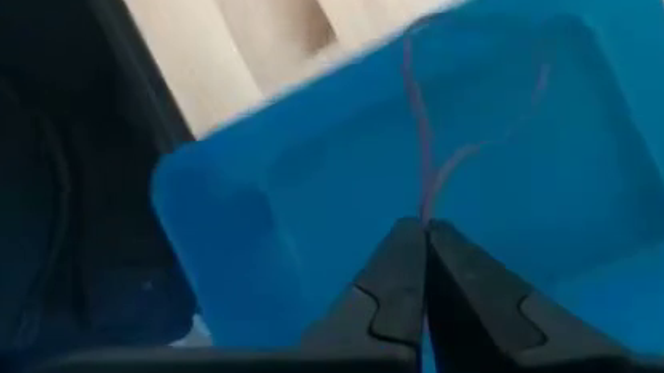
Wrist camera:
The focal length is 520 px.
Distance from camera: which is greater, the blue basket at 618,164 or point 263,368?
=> The blue basket at 618,164, it's more distant.
